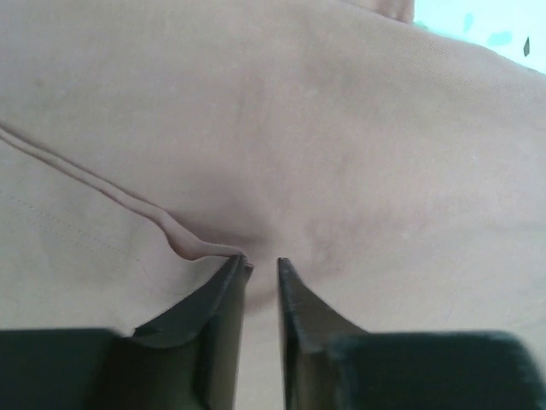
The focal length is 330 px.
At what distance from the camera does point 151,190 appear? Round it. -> Roughly 15 centimetres from the viewpoint.
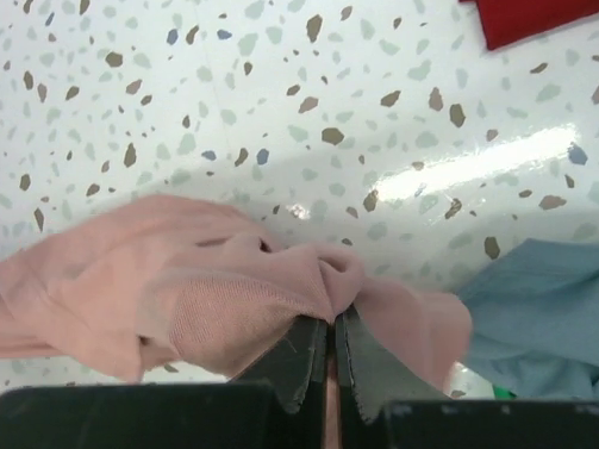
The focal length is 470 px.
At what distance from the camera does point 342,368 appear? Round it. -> Roughly 9 centimetres from the viewpoint.
